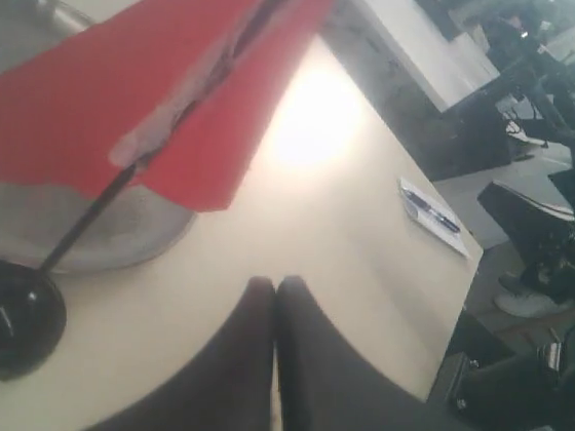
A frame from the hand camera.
[INFO] 3D distance between the point at (x=311, y=328) and the point at (x=450, y=326): 2.0 feet
[INFO] 3D distance between the point at (x=454, y=154) and the point at (x=533, y=183): 0.9 feet
[INFO] 3D distance between the point at (x=363, y=327) and the point at (x=540, y=134): 5.4 feet
[INFO] the point at (x=454, y=154) depth: 6.3 feet
[INFO] greater camera distance (the point at (x=540, y=134), the point at (x=311, y=328)): the point at (x=540, y=134)
